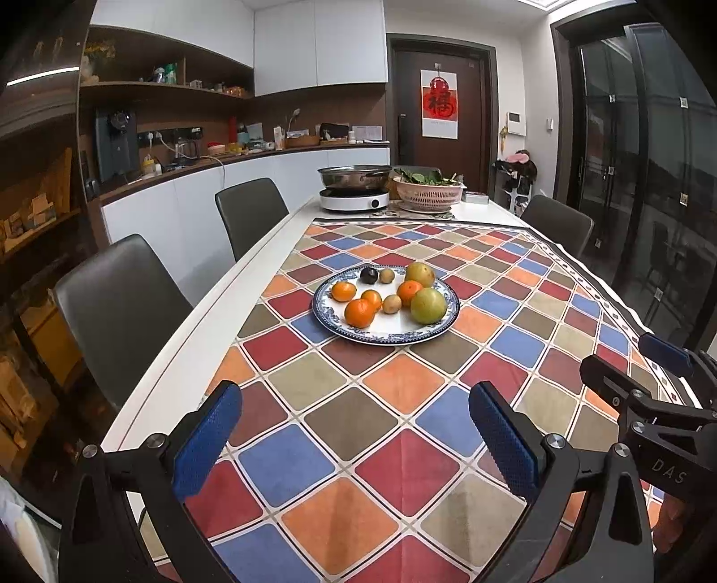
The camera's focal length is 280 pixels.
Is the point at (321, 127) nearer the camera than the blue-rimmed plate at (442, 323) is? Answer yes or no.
No.
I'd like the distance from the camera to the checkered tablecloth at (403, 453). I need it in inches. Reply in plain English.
Along the camera's viewing axis, the checkered tablecloth at (403, 453) is 8.5 in out.
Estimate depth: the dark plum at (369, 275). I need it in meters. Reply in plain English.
Relative to the camera, the dark plum at (369, 275) sits at a depth of 0.454 m.
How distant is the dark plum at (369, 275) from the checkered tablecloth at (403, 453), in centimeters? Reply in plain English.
The Euclidean distance from the checkered tablecloth at (403, 453) to the dark plum at (369, 275) measures 29.9 cm.
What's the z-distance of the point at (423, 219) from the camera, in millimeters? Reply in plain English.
Measured from the camera, the point at (423, 219) is 808 mm away.
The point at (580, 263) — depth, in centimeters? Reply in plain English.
Seen from the camera, the point at (580, 263) lies at a depth of 55.2 cm.
